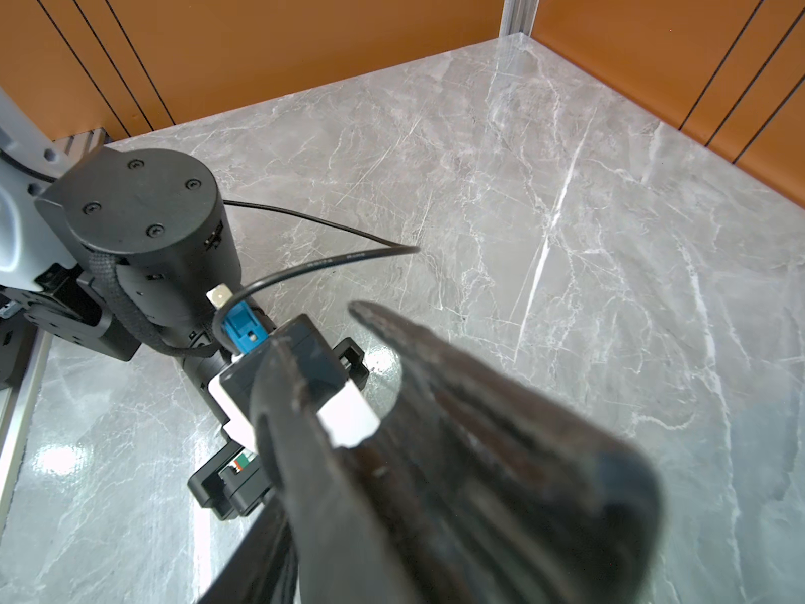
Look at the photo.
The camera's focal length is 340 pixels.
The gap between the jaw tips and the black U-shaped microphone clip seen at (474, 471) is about 7.3 cm.
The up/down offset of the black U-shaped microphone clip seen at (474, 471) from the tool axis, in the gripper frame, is 4.4 cm down.
